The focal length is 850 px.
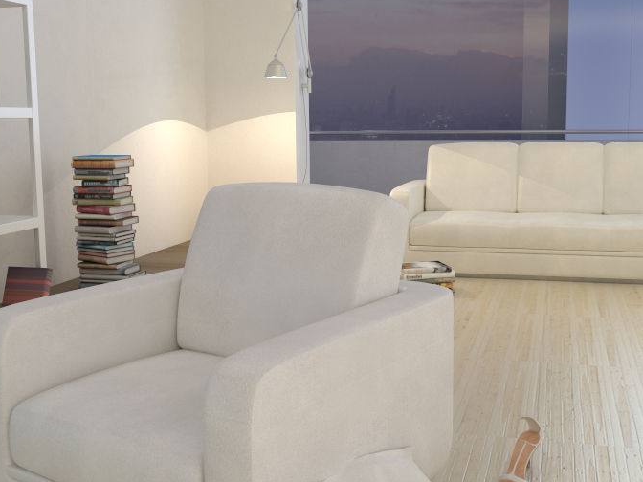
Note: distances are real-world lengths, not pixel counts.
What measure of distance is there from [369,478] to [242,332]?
62 cm

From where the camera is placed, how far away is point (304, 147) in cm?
648

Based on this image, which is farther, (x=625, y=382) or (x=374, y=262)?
(x=625, y=382)

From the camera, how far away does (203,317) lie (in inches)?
94.7

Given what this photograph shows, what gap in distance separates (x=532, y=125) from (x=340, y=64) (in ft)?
18.1

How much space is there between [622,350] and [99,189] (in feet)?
8.61

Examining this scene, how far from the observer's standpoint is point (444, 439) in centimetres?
227

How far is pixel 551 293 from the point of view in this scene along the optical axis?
499 cm

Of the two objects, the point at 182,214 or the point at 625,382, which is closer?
the point at 625,382

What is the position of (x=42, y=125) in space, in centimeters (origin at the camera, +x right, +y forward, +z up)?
(-145, 443, 60)

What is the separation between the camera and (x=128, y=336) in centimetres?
236

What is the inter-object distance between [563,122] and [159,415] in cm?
703

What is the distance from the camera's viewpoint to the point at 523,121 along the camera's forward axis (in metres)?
8.30

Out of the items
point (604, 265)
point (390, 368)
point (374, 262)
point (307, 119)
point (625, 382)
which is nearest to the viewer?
point (390, 368)

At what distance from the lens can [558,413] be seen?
2979 mm

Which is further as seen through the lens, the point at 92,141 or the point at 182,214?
the point at 182,214

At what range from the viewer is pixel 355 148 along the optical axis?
9.93 m

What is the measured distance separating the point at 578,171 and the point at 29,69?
372cm

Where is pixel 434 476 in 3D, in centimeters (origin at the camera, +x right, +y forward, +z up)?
(31, 230, -64)

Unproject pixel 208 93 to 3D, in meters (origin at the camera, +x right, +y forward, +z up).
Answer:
(-0.85, 6.39, 1.11)

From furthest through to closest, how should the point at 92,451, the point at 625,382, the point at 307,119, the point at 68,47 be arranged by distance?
the point at 307,119
the point at 68,47
the point at 625,382
the point at 92,451

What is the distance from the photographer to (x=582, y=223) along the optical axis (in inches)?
207

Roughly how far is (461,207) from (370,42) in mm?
7997
